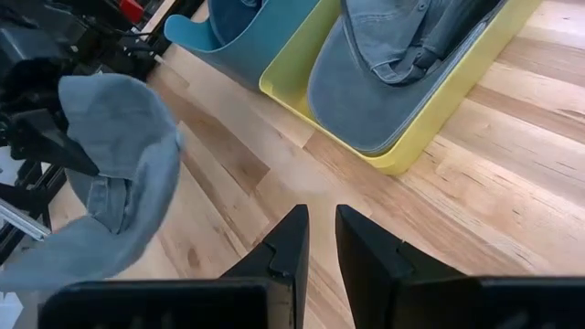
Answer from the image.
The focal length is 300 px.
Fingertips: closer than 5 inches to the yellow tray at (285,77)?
nope
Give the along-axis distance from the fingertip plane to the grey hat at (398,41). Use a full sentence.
To be level with the grey hat at (398,41), the gripper must still advance 25.6 centimetres.
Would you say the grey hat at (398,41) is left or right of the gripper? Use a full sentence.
Aligning the TCP with the grey hat at (398,41) requires a shift to the right.
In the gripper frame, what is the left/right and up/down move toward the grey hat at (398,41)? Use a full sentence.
To line the gripper up with the grey hat at (398,41) in its own frame, it should move 9.9 centimetres right and 7.0 centimetres up.
